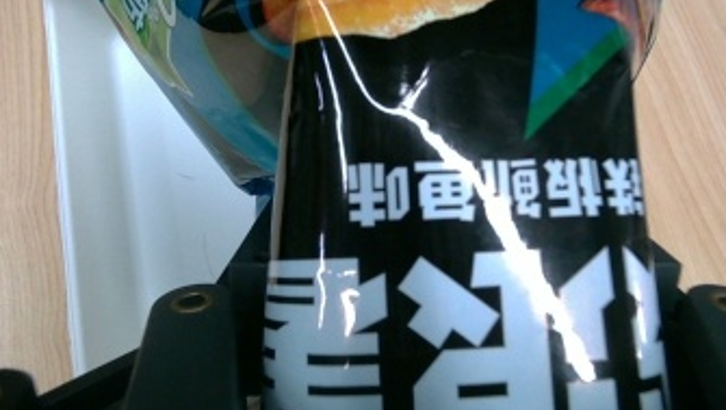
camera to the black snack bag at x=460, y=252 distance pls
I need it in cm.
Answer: 6.0cm
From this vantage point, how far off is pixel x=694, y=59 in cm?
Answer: 32.7cm
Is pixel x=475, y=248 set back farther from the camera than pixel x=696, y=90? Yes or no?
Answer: no
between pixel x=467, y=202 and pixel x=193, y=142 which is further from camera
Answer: pixel x=193, y=142
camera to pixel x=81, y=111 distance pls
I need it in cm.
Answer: 21.1cm
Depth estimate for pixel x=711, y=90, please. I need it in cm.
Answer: 32.3cm
